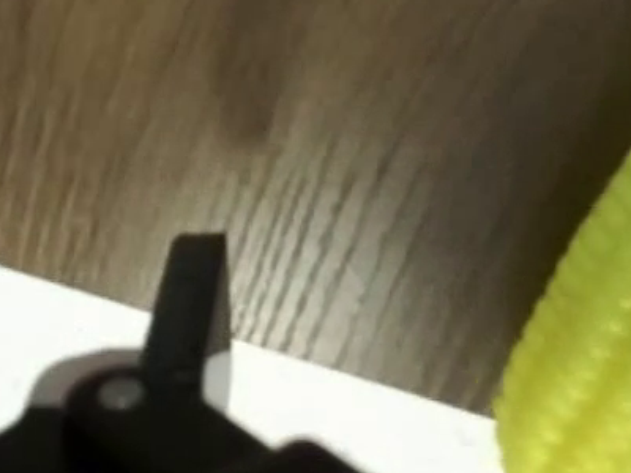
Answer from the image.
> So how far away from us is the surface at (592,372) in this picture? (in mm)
160
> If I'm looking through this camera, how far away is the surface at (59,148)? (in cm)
17.8
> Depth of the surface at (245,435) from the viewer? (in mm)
109
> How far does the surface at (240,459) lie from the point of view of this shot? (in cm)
10.0
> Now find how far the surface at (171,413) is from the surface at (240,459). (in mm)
15
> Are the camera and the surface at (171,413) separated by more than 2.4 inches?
yes
